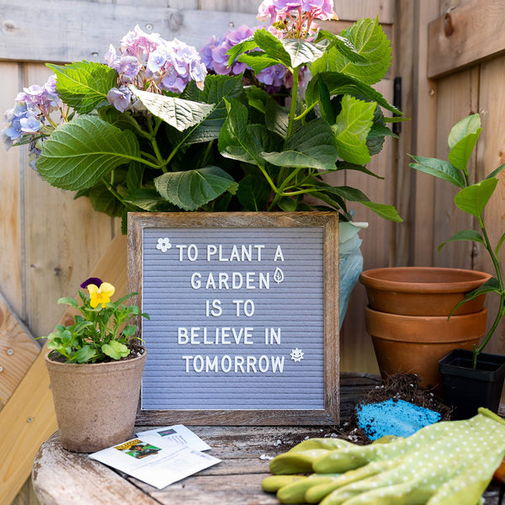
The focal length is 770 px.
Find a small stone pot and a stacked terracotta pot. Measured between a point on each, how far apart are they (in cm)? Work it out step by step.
Small stone pot: pixel (95, 401), depth ≈ 84.2 cm
Stacked terracotta pot: pixel (422, 317), depth ≈ 96.4 cm
Gap across the image ≈ 39.4 cm
Depth gap = 96.4 - 84.2 = 12.2 cm
Distance = √(gap across the image² + depth gap²) = √(39.4² + 12.2²) = 41.2 cm
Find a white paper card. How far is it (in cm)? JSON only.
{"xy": [155, 460], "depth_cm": 83.0}
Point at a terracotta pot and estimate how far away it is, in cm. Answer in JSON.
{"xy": [422, 290], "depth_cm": 95.7}
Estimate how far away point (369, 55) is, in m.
0.91
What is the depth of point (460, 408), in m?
0.91
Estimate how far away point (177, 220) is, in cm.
94.8
